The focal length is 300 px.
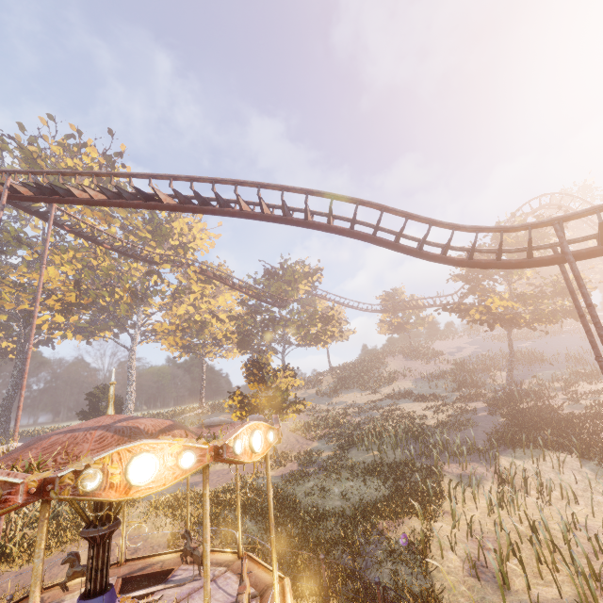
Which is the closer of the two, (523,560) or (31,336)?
(523,560)

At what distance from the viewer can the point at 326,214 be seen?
42.8 feet

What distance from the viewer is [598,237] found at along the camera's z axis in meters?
9.16

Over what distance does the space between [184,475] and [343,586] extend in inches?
358

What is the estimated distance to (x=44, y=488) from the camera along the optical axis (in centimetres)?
345

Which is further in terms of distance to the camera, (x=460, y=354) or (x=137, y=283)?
(x=460, y=354)

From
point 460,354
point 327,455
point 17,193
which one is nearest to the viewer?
point 17,193

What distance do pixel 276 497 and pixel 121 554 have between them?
744 centimetres

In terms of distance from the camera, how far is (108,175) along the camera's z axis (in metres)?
12.5

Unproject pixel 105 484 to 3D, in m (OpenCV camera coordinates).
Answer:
(-2.41, 2.24, 3.69)

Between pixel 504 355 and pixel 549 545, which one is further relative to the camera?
pixel 504 355

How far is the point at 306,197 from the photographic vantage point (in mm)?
11031

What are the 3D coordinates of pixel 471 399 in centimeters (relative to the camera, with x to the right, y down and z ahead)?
(1582, 916, 2805)

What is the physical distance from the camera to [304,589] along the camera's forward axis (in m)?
9.64

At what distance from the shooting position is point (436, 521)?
1074 centimetres

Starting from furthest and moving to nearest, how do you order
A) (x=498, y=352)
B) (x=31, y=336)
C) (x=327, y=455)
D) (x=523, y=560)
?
(x=498, y=352)
(x=327, y=455)
(x=31, y=336)
(x=523, y=560)

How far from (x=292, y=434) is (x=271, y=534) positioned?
73.5 feet

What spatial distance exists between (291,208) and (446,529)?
13395 mm

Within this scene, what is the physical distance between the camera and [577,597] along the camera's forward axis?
7.20 meters

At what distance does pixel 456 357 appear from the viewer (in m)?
46.3

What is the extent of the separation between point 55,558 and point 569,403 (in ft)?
103

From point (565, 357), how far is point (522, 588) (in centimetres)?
3608

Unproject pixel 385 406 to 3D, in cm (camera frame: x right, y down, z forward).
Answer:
(879, 1095, 3144)
